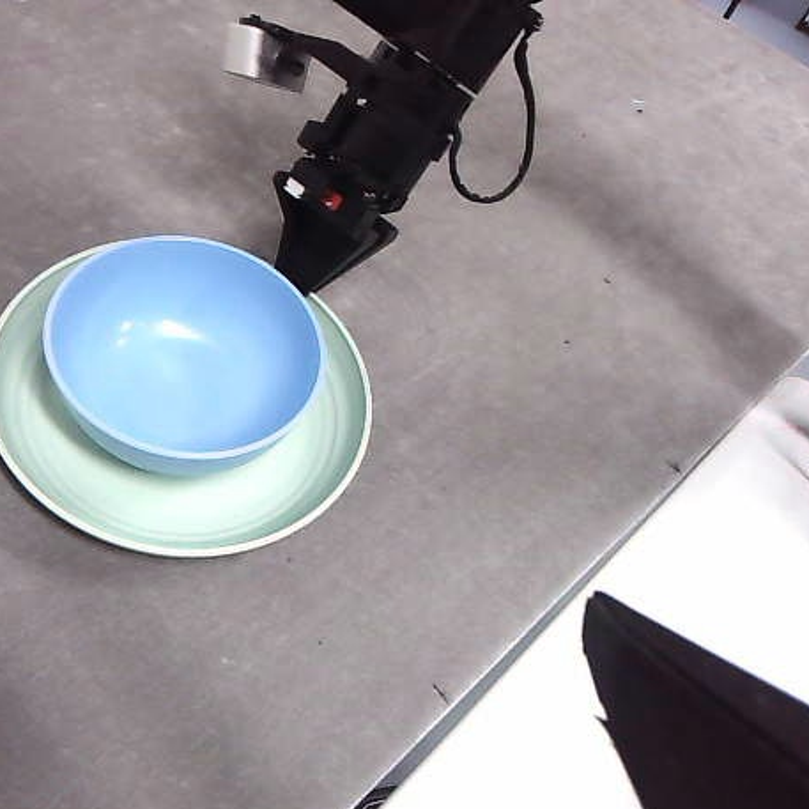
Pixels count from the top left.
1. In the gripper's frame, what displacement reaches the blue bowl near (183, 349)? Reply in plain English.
Measured from the fingertips in the gripper frame, the blue bowl near (183, 349) lies 6.1 cm to the left, 4.7 cm down and 33.4 cm forward.
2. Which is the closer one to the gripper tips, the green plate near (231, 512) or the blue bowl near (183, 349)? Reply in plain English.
The nearer one: the green plate.
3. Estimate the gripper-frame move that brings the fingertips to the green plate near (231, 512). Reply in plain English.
Go 3.0 cm to the left, 11.1 cm down and 25.7 cm forward.
